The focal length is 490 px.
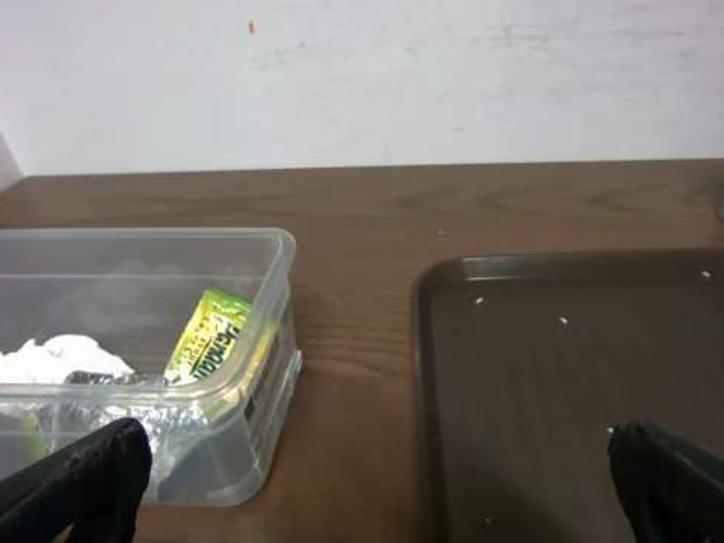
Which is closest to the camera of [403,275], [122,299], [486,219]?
[122,299]

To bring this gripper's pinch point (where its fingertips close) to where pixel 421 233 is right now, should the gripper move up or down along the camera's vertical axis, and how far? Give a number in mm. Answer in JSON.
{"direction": "up", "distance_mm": 71}

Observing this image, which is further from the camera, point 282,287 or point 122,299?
point 122,299

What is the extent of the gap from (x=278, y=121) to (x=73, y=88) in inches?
9.88

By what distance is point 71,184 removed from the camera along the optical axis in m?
0.641

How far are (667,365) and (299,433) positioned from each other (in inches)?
9.27

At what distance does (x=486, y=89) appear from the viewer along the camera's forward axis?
1.790 feet

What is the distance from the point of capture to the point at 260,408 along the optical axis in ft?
0.796

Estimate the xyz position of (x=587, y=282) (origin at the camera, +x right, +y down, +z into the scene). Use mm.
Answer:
(180, 9, 382)

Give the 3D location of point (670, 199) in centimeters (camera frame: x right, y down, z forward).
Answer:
(31.6, -7.3, 48.5)

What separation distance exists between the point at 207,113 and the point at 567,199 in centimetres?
42.9

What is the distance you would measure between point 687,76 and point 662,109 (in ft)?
0.128

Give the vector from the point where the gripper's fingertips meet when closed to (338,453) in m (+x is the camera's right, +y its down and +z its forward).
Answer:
(-0.016, 0.068, 0.181)

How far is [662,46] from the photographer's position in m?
0.499

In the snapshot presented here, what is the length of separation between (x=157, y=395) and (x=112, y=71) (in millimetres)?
524

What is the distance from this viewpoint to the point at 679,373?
11.69 inches

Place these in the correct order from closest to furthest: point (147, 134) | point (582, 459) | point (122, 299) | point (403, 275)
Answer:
1. point (582, 459)
2. point (122, 299)
3. point (403, 275)
4. point (147, 134)

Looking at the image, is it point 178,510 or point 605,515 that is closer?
point 605,515

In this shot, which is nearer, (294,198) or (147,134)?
(294,198)

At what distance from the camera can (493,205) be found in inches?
19.82

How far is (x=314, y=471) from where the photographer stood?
0.878ft

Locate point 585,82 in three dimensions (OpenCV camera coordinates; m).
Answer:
(0.247, -0.209, 0.528)

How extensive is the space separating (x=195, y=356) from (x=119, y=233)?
92 millimetres

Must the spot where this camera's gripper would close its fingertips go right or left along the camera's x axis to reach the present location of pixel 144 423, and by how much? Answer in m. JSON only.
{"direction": "left", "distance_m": 0.095}

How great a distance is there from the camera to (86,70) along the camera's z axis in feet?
1.929

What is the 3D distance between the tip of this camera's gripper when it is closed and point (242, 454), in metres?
0.163

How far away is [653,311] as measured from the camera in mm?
346
